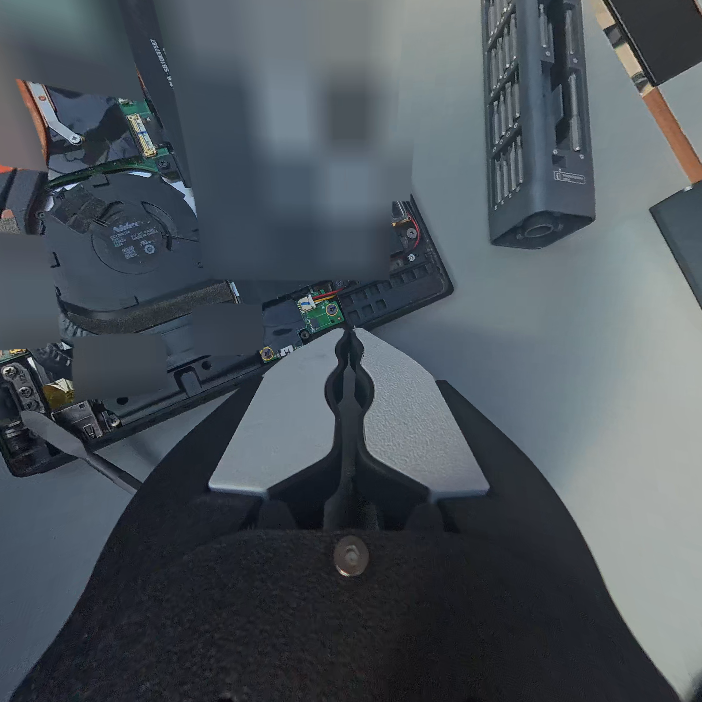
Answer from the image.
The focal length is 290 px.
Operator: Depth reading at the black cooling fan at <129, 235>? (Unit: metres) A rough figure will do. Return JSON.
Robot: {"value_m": 0.13}
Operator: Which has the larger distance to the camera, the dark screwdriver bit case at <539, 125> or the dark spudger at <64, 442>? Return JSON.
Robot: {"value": "dark screwdriver bit case"}
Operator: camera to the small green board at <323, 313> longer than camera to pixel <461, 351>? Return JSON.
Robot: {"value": false}
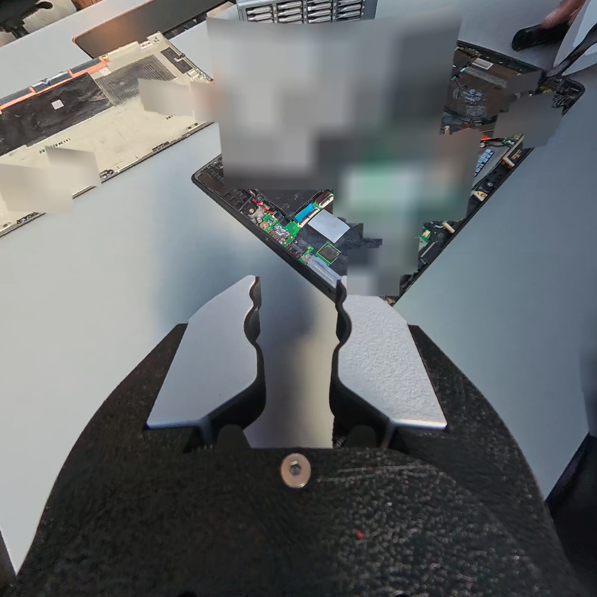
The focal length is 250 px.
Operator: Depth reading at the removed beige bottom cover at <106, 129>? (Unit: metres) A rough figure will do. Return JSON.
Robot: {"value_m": 0.28}
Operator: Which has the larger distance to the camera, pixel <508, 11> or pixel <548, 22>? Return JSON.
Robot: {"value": "pixel <508, 11>"}
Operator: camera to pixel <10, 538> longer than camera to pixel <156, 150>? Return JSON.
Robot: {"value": false}
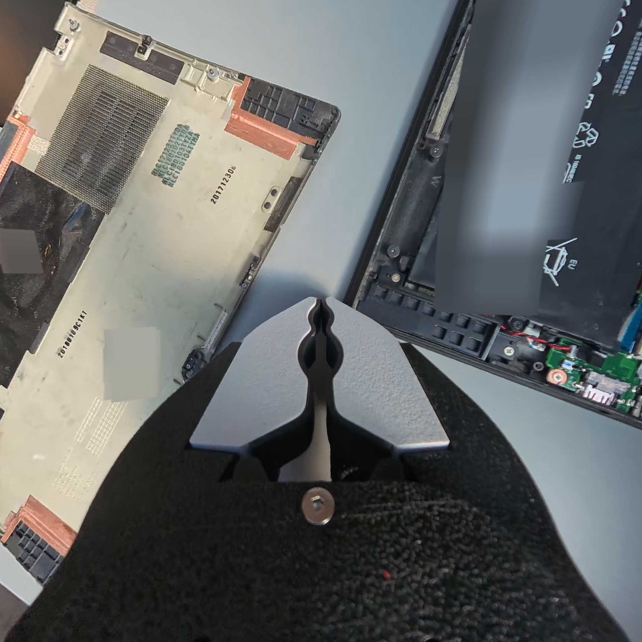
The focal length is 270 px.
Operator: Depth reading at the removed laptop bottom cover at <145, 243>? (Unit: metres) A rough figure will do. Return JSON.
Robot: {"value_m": 0.16}
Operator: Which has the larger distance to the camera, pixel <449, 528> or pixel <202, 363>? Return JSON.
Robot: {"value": "pixel <202, 363>"}
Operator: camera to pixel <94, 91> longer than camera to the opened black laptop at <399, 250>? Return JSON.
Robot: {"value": true}
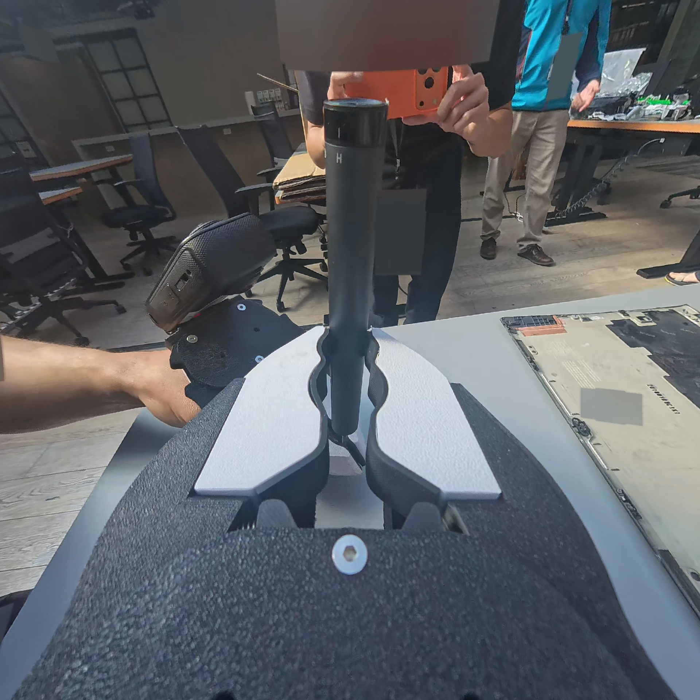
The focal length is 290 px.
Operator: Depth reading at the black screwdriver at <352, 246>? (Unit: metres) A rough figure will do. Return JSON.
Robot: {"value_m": 0.10}
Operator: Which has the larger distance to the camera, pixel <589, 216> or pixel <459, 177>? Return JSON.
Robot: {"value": "pixel <589, 216>"}
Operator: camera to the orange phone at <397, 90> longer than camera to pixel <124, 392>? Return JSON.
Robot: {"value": true}
